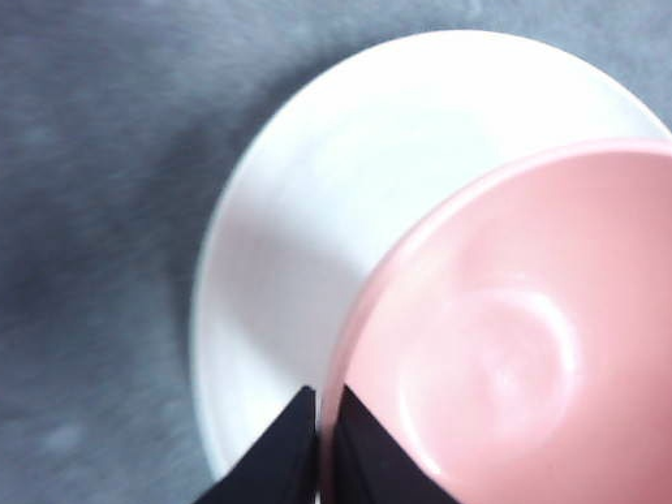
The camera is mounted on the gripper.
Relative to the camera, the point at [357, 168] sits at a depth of 8.3 inches.
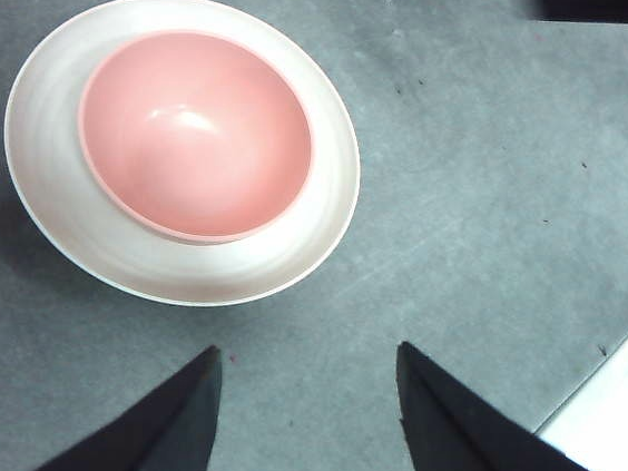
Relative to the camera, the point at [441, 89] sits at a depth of 16.4 inches.
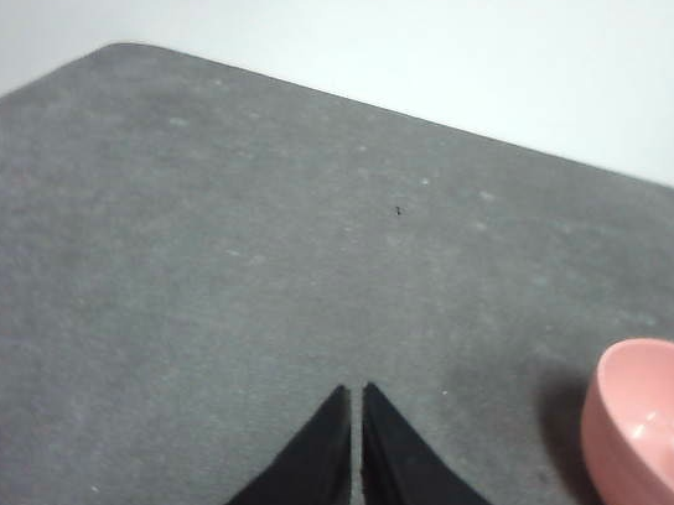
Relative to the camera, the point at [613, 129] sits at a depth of 27.9 inches.
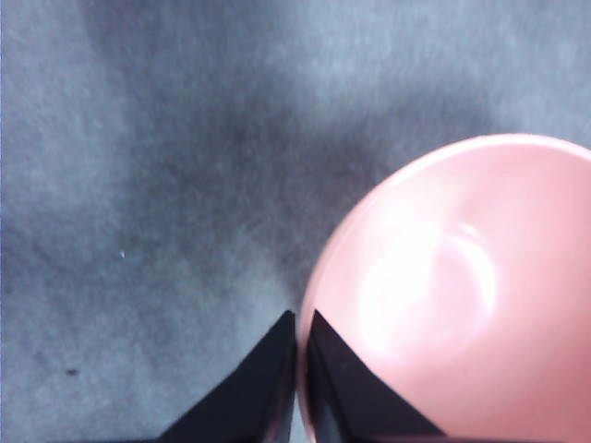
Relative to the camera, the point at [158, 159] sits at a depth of 6.3 inches.
